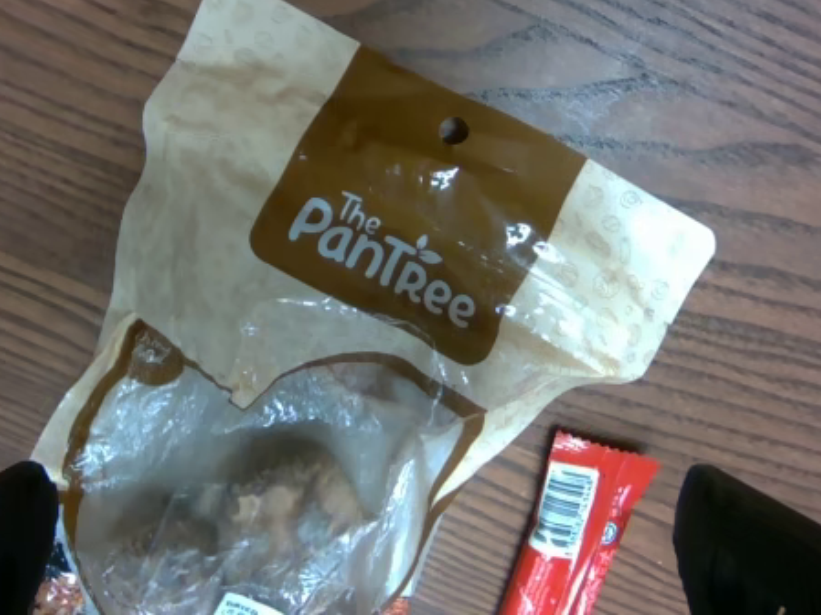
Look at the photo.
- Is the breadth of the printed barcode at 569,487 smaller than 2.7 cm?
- yes
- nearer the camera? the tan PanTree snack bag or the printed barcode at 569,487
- the tan PanTree snack bag
